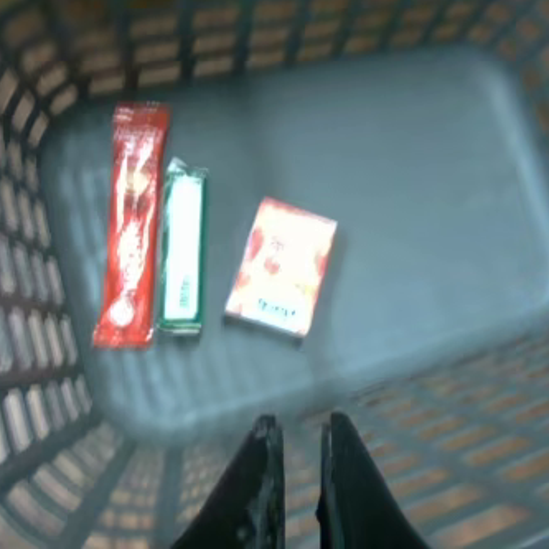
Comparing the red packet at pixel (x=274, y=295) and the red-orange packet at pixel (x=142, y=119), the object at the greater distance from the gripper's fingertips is the red-orange packet.
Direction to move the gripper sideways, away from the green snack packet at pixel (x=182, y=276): right.
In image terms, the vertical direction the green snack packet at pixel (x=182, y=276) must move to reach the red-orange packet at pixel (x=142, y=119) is up.
